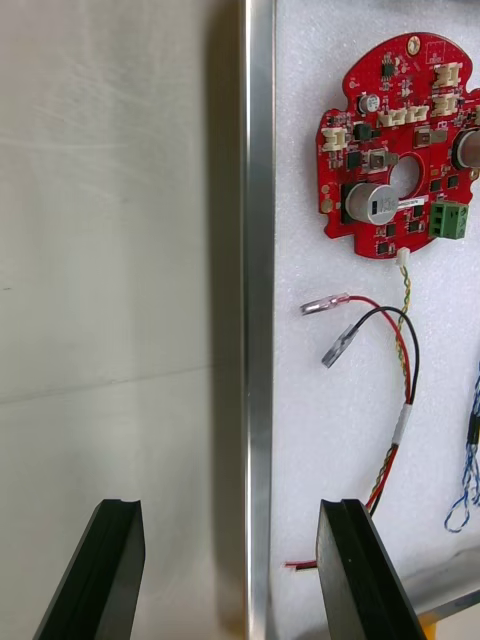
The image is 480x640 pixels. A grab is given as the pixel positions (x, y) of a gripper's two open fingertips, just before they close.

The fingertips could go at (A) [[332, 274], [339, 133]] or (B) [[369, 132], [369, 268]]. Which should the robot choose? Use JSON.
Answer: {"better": "B", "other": "slips"}

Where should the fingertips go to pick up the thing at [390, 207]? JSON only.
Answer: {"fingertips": [[367, 247], [371, 157]]}

